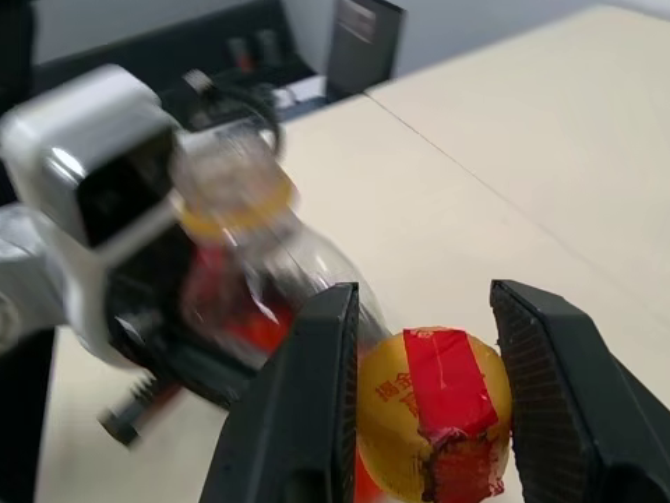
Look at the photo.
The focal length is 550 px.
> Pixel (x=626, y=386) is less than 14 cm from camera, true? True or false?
true
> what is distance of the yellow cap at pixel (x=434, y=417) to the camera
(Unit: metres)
0.08 m
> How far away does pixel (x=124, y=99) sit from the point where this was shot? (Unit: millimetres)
168 mm
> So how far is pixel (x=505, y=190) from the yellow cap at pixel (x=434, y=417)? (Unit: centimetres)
43 cm
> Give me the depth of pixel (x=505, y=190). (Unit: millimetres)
481 mm
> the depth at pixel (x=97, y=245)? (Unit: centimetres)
17 cm
